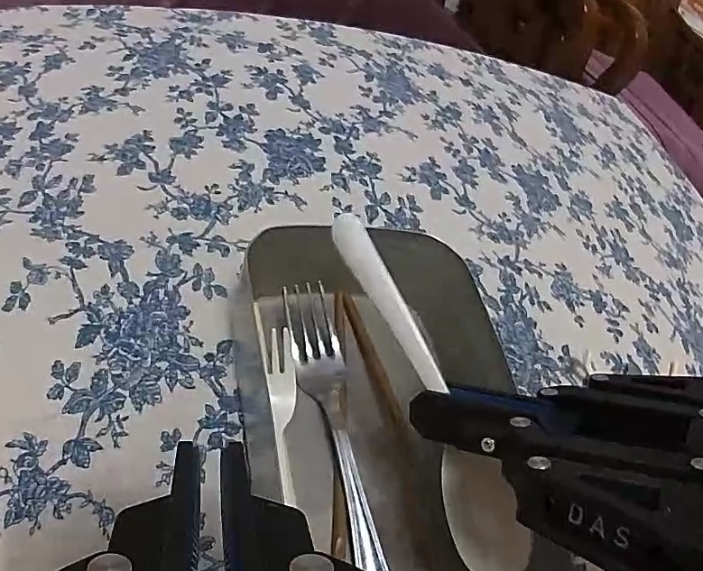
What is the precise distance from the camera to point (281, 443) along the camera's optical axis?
24.9 centimetres

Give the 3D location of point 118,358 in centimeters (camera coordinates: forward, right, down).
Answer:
(25.8, -11.5, 3.6)

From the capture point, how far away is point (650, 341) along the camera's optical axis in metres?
0.408

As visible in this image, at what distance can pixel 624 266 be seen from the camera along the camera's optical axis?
0.462 metres

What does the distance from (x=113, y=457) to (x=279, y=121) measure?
30.3cm

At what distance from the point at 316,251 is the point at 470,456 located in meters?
0.136

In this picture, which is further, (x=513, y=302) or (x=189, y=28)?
(x=189, y=28)

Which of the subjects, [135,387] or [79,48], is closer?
[135,387]

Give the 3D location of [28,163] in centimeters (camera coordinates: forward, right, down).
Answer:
(32.6, -21.5, -8.8)

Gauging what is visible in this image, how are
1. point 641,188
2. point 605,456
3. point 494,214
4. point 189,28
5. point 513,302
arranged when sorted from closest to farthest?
point 605,456 < point 513,302 < point 494,214 < point 189,28 < point 641,188

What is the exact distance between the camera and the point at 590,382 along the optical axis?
0.679ft

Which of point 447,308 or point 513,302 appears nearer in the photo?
point 447,308

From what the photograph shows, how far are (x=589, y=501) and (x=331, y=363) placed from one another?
182 mm

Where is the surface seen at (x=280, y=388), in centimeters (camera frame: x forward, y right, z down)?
(26.2, -3.4, 4.9)

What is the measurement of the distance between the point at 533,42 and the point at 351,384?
32.99 inches

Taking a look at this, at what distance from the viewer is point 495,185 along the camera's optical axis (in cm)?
47.0

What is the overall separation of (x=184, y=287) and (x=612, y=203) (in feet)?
1.456

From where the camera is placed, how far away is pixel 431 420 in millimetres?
203

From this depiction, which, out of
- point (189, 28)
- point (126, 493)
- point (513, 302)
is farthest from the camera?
point (189, 28)

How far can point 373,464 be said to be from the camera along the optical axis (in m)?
0.263

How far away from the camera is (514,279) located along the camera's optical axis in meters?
0.391

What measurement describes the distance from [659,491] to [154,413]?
0.703ft

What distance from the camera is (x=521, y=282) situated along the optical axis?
15.42 inches
